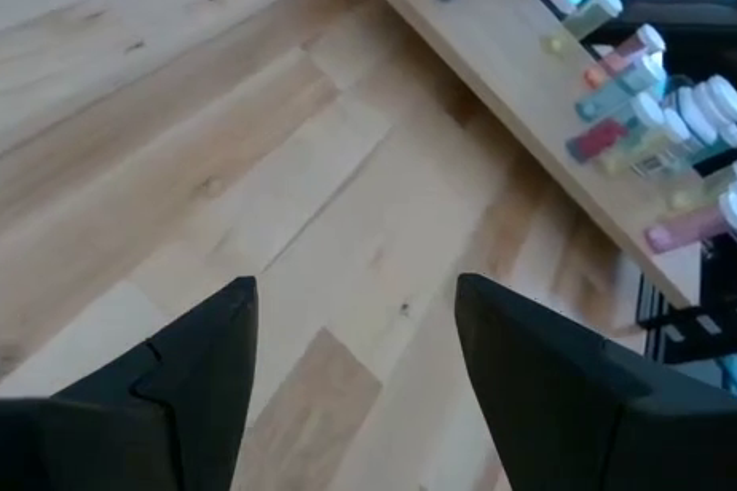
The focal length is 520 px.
Estimate how far the small vial at 710,220 sits to the left or right of the gripper tips. Measure in inches. Format: JSON Count left as positive.
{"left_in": -10.9}
Please tell me the depth of the small vial at 710,220 as seen from the camera. Measure in inches. Format: JSON
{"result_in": 14.5}
